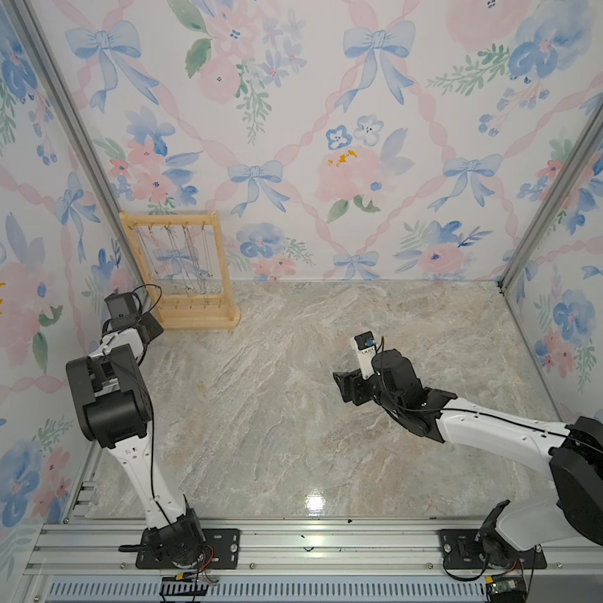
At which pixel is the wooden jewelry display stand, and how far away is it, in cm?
(213, 312), 112.8 cm
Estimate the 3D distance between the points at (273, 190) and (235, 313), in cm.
37.3
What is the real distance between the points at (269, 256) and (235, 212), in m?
0.179
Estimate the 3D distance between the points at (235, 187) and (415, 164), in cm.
47.6
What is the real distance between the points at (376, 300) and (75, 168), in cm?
88.3
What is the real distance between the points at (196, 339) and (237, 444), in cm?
34.8
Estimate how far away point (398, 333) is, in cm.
111.1
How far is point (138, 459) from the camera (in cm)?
58.7
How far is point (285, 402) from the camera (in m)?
0.969
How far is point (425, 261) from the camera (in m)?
1.207
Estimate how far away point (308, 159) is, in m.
0.953
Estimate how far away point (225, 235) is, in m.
1.132
